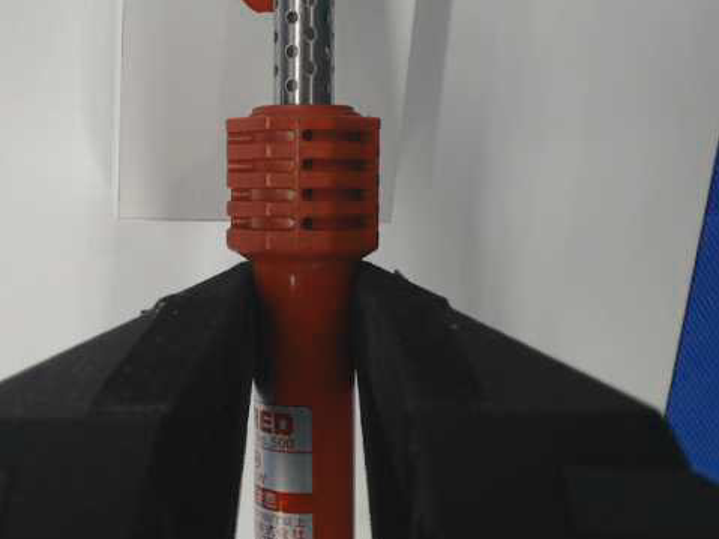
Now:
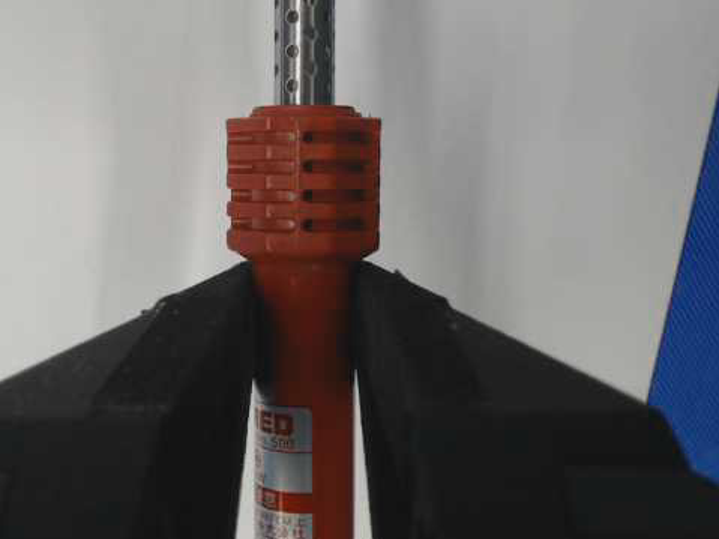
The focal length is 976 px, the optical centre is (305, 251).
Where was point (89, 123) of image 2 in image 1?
hidden
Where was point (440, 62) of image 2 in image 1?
hidden
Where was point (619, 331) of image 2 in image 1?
out of view
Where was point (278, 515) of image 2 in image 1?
moved
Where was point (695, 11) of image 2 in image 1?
[663, 260]
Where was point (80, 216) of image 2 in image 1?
hidden
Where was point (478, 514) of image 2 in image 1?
on the gripper
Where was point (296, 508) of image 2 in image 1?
moved
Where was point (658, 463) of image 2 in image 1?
on the gripper
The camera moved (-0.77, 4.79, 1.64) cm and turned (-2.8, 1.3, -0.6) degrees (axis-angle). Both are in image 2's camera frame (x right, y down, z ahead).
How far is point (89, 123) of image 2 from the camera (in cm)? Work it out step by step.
In image 1: hidden, so can't triangulate
Depth by eye ≈ 20.3 cm
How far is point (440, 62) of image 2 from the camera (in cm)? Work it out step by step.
In image 1: hidden, so can't triangulate
Depth by eye ≈ 21.7 cm
